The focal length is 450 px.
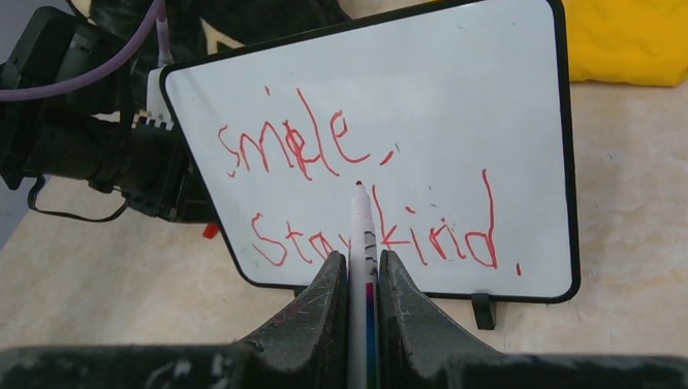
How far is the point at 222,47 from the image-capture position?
0.527 metres

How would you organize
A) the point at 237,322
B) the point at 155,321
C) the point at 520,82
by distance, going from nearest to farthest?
the point at 520,82 → the point at 237,322 → the point at 155,321

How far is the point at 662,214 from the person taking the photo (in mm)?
324

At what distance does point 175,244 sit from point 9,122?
24.5 centimetres

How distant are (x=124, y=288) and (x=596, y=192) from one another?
0.519 meters

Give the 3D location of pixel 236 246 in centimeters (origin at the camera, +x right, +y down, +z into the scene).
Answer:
(-9.8, 4.7, 41.9)

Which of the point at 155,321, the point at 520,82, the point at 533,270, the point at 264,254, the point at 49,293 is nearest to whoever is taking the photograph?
the point at 520,82

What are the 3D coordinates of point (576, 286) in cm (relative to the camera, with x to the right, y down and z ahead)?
(15.8, 6.2, 28.9)

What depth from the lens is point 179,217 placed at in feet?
1.477

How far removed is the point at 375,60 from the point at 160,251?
0.394 metres

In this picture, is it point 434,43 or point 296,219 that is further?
point 296,219

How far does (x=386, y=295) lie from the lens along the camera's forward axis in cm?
10.0

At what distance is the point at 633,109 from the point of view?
1.230ft

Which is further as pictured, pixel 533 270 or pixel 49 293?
pixel 49 293

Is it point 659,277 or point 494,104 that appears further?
point 659,277

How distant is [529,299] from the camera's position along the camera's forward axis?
12.18 inches

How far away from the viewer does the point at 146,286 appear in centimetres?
53.2

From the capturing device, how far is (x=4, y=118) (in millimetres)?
329

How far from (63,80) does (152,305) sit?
0.887ft

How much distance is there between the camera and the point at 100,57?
0.351 meters

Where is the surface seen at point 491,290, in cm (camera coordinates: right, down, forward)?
(10.8, 7.0, 31.9)

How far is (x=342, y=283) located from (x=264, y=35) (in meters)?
0.477

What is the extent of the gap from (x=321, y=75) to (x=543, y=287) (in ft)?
0.689
